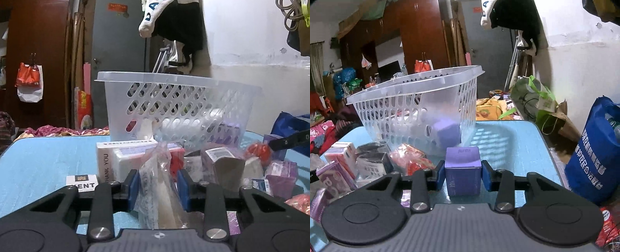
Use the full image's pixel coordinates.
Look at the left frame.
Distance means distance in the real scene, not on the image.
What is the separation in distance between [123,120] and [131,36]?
2.58 metres

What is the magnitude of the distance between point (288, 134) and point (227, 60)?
0.66m

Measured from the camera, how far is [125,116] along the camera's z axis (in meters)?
0.29

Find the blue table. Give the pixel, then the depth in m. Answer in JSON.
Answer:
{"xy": [34, 167], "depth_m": 0.239}

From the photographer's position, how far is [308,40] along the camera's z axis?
1.364 ft

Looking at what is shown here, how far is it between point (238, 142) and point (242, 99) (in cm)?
8.3

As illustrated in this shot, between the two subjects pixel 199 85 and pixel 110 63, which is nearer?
pixel 199 85

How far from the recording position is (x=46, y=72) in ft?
6.48

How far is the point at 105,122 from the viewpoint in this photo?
2674mm

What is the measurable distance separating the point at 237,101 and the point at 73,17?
8.913 feet

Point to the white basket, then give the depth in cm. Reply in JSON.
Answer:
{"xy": [179, 103], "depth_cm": 28.8}

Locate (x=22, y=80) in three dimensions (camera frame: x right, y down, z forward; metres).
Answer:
(-1.502, -0.528, 1.821)

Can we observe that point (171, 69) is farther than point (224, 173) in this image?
Yes

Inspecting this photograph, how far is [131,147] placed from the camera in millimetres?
197

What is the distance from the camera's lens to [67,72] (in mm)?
2193

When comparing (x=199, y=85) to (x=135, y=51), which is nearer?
(x=199, y=85)

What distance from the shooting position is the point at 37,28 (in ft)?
5.89

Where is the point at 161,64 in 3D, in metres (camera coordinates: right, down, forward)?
(0.061, -0.602, 1.880)

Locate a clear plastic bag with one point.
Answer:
[158, 190]

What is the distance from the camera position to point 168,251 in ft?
0.17
